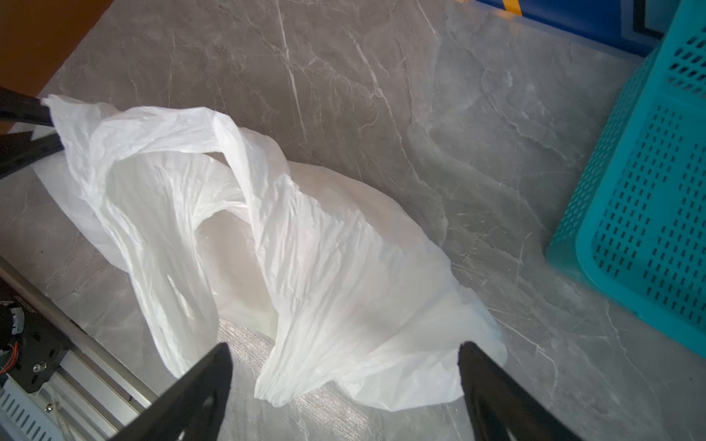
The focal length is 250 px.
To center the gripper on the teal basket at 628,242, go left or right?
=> Right
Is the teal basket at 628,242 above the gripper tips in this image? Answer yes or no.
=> Yes
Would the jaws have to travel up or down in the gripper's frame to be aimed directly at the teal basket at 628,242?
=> Down
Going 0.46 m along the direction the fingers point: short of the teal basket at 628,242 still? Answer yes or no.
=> No
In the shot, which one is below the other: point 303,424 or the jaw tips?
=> Point 303,424
